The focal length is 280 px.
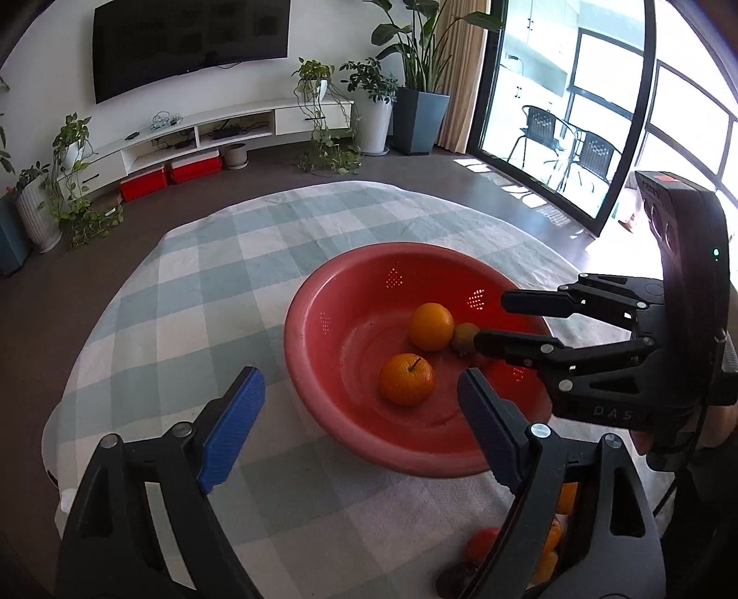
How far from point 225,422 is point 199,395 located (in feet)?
0.47

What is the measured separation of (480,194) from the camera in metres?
1.65

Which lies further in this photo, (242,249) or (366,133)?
(366,133)

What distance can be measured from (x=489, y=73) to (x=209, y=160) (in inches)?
94.02

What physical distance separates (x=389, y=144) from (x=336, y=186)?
2.01m

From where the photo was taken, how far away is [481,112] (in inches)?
79.82

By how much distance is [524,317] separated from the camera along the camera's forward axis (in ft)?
0.67

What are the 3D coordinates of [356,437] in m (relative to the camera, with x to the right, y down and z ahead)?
(-0.002, 0.069, 0.126)

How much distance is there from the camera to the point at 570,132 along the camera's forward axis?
1551 mm

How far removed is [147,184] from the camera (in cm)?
137.0

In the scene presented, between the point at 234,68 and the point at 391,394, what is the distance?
2.12 m

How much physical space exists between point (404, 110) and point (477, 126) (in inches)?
33.70

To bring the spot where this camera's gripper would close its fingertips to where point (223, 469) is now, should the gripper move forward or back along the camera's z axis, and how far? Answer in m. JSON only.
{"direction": "back", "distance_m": 0.066}

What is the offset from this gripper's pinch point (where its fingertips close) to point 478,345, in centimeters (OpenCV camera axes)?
(7.4, -0.3, 3.5)

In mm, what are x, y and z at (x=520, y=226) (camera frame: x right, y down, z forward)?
(926, -401, 1421)

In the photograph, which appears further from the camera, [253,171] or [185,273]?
[253,171]

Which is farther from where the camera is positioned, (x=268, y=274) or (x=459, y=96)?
(x=459, y=96)

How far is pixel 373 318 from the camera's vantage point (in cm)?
25.0

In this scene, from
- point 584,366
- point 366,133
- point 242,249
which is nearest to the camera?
point 584,366

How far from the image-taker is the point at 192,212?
4.154ft

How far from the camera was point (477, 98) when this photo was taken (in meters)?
1.98

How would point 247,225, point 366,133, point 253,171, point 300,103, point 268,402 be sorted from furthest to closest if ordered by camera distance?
1. point 366,133
2. point 253,171
3. point 300,103
4. point 247,225
5. point 268,402

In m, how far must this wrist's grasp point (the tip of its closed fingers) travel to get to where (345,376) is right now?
0.08

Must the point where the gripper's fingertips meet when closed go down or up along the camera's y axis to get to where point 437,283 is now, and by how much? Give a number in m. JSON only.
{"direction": "up", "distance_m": 0.046}

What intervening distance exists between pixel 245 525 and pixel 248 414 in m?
0.11

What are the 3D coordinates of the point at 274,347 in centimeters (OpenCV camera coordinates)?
(-7.1, 4.3, 22.7)

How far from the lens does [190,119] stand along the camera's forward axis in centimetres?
130.8
